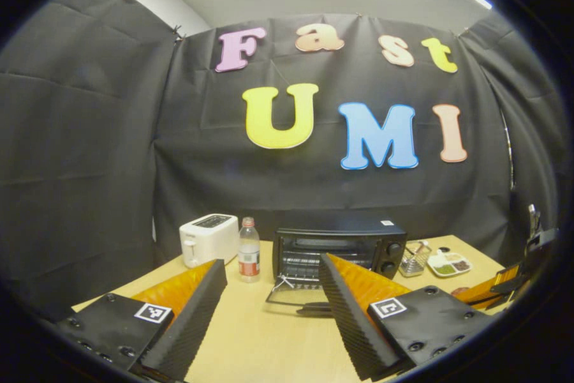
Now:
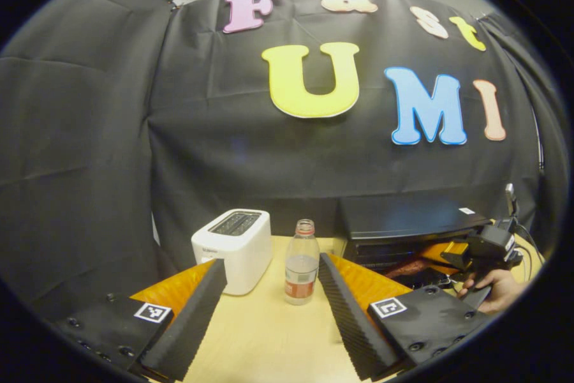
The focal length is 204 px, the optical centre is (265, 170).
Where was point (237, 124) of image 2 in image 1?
[221, 151]
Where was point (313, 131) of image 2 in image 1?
[277, 158]
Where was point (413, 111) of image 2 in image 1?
[362, 141]
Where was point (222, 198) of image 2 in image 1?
[208, 207]
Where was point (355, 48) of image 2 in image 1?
[315, 89]
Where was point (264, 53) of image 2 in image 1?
[244, 94]
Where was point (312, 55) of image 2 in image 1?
[280, 95]
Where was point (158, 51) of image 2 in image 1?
[163, 84]
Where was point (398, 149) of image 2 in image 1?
[348, 172]
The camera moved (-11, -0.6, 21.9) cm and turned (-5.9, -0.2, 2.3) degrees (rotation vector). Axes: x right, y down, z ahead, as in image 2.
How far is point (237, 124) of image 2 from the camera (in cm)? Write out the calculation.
Match in image 1: (221, 151)
Lens distortion: too large to triangulate
Depth: about 69.6 cm
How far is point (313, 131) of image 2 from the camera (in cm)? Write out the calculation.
Match in image 1: (277, 158)
Lens distortion: too large to triangulate
Depth: about 65.3 cm
